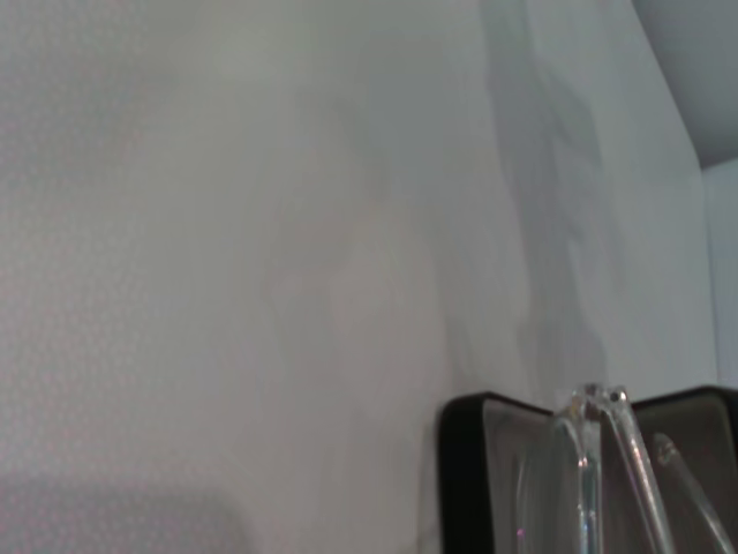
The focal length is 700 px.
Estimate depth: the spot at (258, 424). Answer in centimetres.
approximately 16.1cm

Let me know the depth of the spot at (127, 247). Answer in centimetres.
approximately 14.4cm

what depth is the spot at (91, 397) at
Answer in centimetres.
approximately 13.2cm

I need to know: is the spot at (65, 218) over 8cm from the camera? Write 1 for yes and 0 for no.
1

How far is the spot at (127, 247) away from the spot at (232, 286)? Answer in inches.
approximately 1.1in

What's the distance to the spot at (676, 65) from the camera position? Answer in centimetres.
approximately 63.3cm

